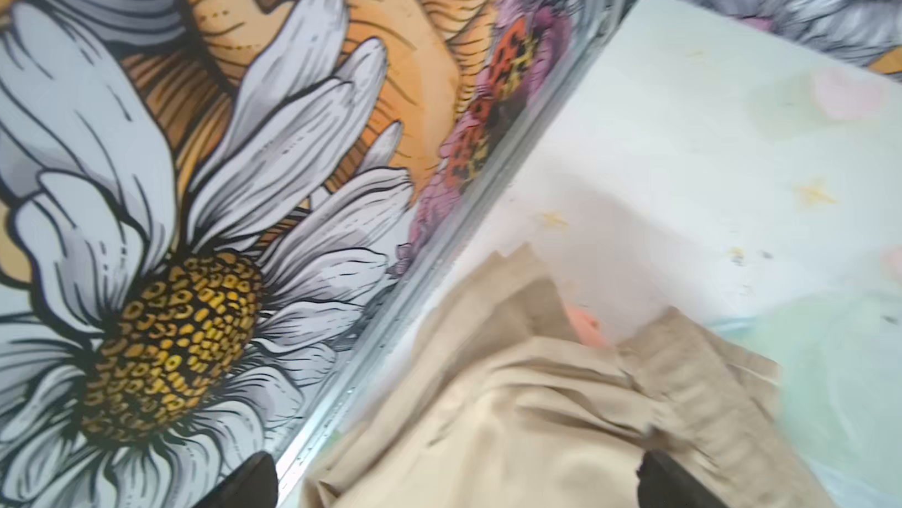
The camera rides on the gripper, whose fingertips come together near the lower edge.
### In the eye-in-hand camera, how far vertically is the beige garment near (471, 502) from the gripper's approach line?
down: 4.0 inches

### Tell me the along-axis distance from the gripper's tips to the beige garment.
2.3 inches

